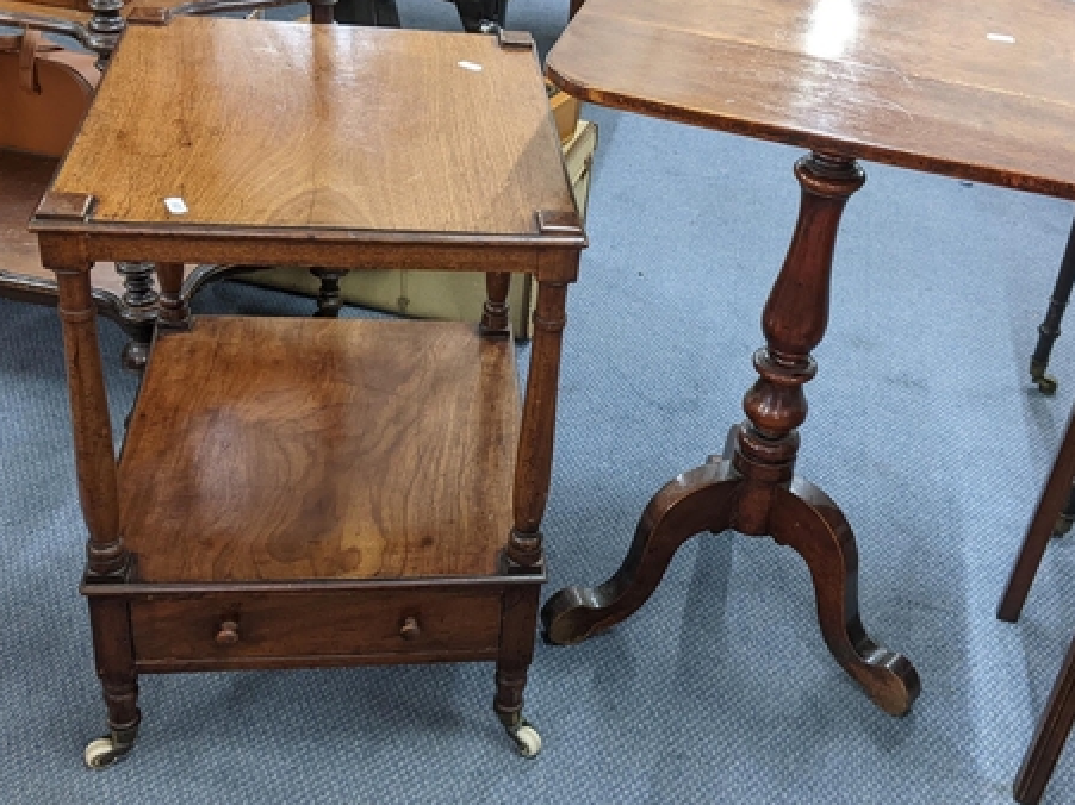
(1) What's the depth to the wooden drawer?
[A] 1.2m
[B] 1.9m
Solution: [B]
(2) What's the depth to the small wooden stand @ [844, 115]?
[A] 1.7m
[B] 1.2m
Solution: [A]
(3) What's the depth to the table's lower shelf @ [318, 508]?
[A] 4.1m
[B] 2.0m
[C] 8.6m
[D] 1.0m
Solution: [B]
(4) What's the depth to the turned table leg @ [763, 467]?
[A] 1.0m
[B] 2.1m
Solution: [B]
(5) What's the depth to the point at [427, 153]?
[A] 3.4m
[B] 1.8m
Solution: [B]
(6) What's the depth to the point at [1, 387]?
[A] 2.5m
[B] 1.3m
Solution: [A]
